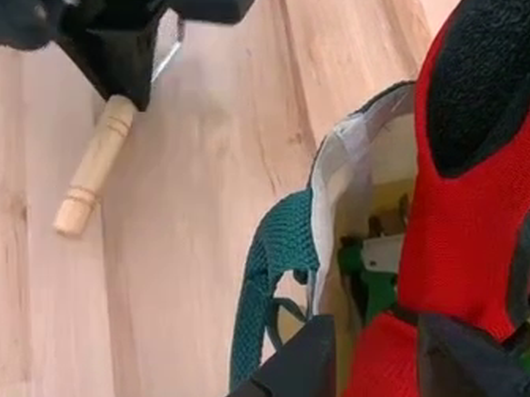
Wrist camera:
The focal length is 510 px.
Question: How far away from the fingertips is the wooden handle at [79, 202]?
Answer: 26.3 centimetres

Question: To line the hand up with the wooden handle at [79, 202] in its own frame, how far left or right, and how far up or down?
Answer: left 16.4 centimetres / down 2.8 centimetres

